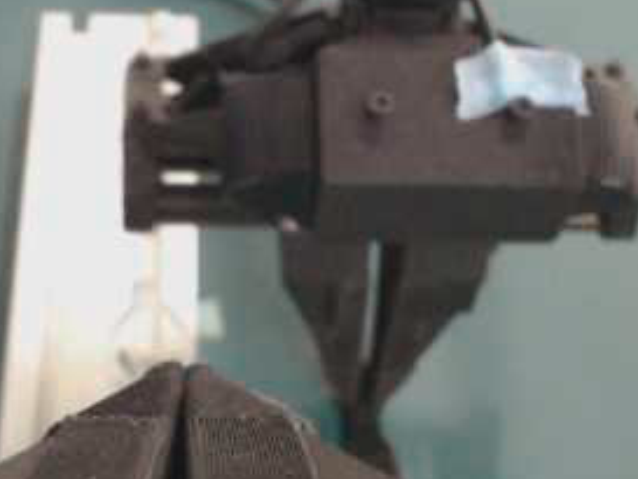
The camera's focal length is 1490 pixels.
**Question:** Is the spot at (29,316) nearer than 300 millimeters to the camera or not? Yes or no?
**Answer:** no

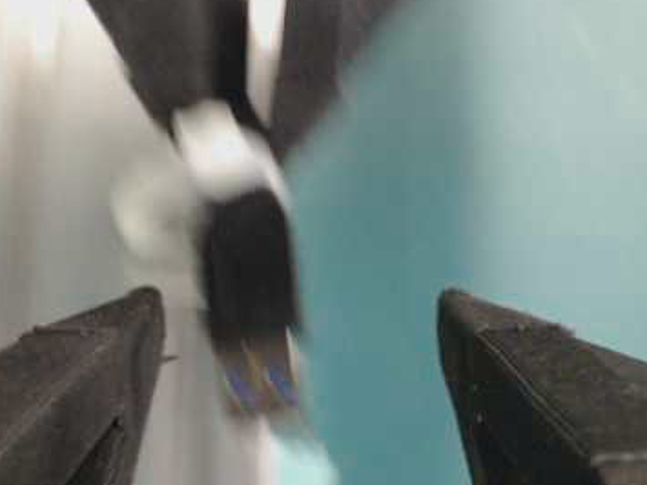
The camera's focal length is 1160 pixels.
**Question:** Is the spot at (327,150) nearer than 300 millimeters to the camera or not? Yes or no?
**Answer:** yes

